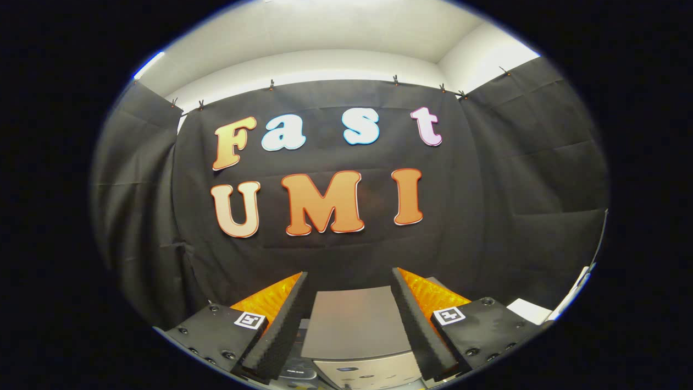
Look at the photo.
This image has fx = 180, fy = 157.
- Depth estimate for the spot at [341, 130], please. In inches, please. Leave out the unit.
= 33.7
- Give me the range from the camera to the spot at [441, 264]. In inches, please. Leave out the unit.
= 32.3
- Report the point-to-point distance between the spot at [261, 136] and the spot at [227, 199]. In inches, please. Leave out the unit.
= 17.2
